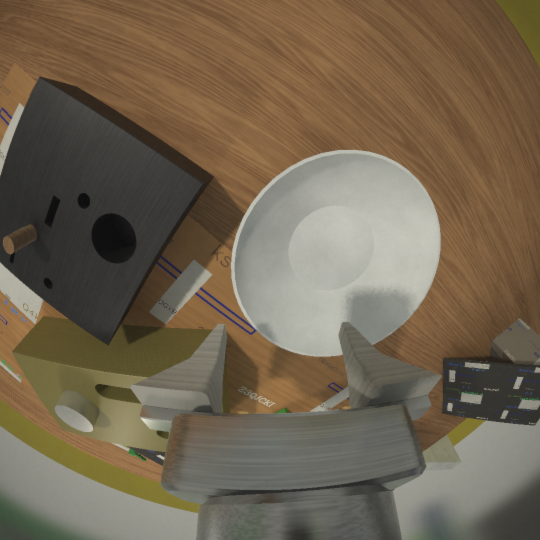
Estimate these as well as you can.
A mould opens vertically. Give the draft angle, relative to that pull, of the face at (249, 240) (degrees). ~43°
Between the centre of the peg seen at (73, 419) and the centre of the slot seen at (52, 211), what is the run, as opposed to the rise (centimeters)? ~17.3 cm
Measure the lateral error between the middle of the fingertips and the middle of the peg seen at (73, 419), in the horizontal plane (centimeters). ~20.9 cm
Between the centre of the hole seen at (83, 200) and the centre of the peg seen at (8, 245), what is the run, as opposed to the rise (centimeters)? ~5.5 cm
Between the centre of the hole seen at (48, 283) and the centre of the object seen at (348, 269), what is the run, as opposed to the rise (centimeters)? ~21.0 cm
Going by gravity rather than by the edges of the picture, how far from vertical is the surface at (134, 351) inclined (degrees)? ~0°
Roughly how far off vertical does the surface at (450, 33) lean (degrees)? ~90°
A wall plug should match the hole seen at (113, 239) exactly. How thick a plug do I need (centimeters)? ~3.1 cm
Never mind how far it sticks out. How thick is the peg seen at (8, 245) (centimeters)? ~1.2 cm
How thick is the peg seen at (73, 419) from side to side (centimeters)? ~4.0 cm
